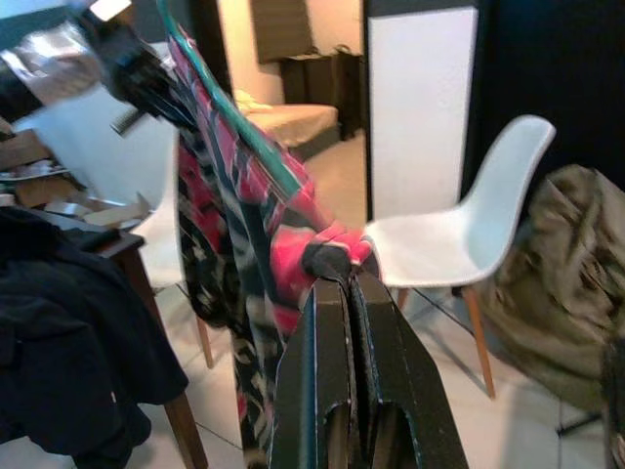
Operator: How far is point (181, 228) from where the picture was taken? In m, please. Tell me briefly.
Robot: Close to 0.497 metres.
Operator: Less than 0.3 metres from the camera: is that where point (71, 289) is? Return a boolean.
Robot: False
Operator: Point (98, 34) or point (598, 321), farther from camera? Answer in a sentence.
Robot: The more distant is point (598, 321).
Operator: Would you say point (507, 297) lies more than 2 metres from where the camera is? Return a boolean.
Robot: False
